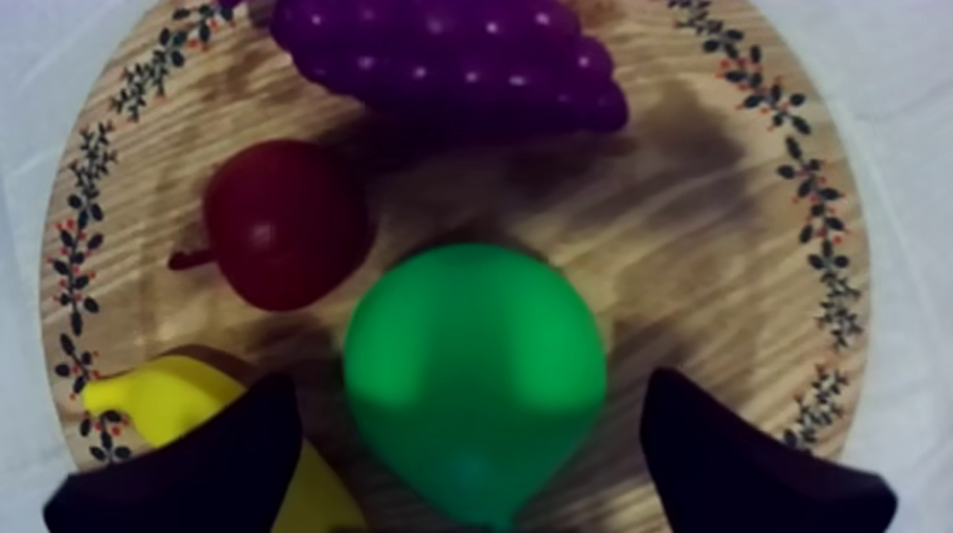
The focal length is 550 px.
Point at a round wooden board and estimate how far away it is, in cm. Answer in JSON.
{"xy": [708, 213], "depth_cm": 17.5}
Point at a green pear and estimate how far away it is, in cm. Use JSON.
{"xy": [475, 377], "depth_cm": 12.1}
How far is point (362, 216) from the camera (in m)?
0.144
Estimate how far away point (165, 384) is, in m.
0.140
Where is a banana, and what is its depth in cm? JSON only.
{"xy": [156, 406], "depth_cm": 13.9}
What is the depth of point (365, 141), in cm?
17.1
